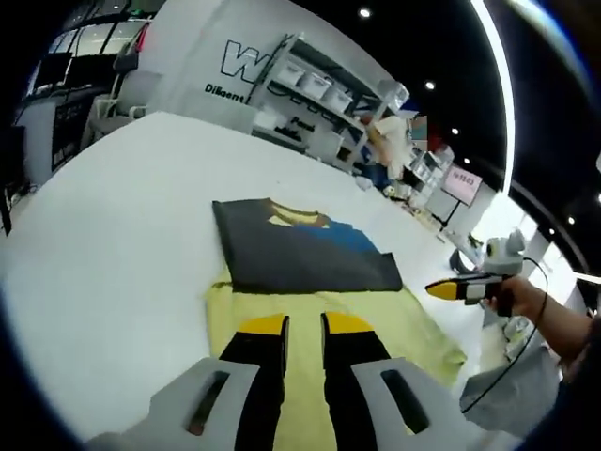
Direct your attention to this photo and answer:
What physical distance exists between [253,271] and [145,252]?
0.391 feet

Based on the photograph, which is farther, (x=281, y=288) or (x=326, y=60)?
(x=326, y=60)

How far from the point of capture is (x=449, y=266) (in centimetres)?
69.4

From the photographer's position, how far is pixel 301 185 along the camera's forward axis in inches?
22.67

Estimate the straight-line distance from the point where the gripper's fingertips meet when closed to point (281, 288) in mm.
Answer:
84

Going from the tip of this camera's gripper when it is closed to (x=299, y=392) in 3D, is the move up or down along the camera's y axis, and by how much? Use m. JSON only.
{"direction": "down", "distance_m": 0.081}

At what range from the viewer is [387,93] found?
2.258 metres

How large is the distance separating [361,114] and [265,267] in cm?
338.0

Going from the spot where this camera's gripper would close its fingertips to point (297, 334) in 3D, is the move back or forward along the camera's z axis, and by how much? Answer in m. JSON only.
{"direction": "forward", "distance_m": 0.043}

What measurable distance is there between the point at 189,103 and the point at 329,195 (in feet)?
2.855

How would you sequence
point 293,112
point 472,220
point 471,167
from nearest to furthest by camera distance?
1. point 293,112
2. point 472,220
3. point 471,167

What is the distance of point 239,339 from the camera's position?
3.02 inches

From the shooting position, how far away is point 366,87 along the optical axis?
2.103 meters

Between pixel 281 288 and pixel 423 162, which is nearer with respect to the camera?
pixel 281 288

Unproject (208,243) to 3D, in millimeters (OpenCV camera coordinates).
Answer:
(-111, 22, 212)

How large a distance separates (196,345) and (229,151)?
542 mm

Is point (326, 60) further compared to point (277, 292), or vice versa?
point (326, 60)

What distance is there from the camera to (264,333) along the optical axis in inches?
3.32

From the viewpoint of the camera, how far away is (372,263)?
34.8cm

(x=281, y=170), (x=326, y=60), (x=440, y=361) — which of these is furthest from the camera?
(x=326, y=60)

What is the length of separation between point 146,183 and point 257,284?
0.774ft

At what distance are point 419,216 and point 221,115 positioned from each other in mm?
1582

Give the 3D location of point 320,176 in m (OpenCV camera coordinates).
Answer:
(0.065, -0.203, 0.811)

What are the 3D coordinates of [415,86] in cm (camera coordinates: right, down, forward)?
(217.3, -271.2, 275.9)

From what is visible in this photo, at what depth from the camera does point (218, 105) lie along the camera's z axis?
85.2 cm

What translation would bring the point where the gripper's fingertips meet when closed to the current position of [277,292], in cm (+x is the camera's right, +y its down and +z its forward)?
(-2.7, 2.1, 7.7)

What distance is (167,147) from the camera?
0.363 m
